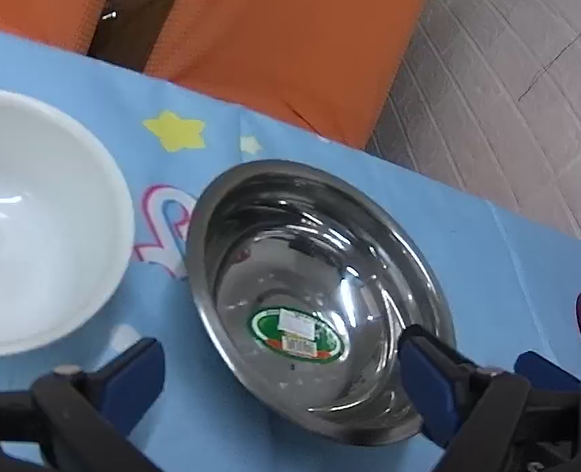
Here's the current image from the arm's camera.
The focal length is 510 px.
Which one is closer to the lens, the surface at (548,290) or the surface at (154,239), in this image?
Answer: the surface at (154,239)
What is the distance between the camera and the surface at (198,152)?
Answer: 287 millimetres
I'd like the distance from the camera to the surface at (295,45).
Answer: 720 millimetres
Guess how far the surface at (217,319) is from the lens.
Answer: 176 millimetres
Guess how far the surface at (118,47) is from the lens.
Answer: 827 millimetres
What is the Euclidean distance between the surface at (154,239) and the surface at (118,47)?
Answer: 722 millimetres
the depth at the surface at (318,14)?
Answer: 699 millimetres
